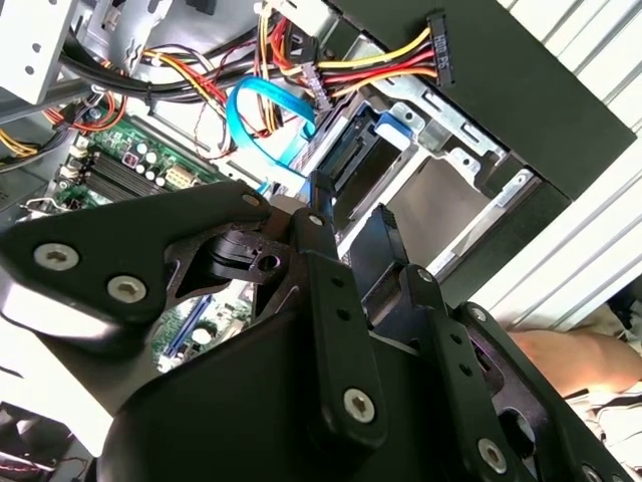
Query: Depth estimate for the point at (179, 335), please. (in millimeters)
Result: 412 millimeters
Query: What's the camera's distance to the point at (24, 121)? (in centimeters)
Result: 32.0 centimeters
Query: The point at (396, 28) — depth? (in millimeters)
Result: 145 millimeters
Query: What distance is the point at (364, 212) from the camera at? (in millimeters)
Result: 203 millimeters
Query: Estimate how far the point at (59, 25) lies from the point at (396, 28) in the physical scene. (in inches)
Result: 5.1 inches
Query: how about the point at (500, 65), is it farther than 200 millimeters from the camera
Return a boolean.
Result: false
